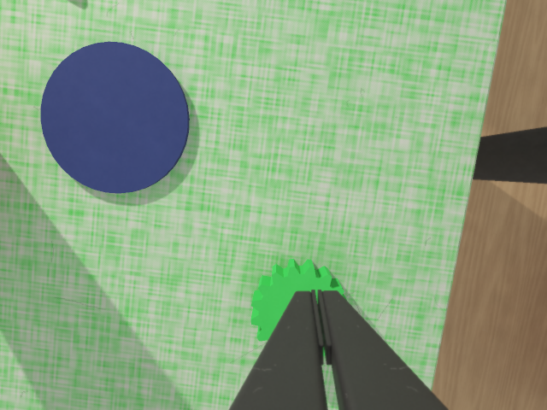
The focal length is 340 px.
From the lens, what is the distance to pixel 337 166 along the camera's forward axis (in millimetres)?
211

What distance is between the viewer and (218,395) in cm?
22.9

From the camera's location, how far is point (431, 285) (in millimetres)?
218

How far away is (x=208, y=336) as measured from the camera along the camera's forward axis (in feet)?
0.737

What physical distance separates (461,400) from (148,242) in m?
1.180

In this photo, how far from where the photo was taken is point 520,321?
1001 mm

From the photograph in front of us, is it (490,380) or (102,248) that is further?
(490,380)

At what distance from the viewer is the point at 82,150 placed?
20.9 centimetres

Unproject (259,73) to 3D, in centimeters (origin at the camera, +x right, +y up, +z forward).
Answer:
(-0.8, 7.9, 20.6)

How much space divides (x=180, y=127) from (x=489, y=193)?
1.005 metres

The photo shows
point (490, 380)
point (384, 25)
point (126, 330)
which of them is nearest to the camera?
point (384, 25)

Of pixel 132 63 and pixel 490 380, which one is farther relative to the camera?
pixel 490 380

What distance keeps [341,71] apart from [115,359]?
0.767ft

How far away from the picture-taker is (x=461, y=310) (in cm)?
100.2

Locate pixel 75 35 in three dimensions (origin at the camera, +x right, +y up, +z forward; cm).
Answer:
(-11.9, 10.2, 20.6)

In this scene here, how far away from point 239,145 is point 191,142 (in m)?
0.030

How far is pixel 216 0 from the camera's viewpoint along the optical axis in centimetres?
20.2
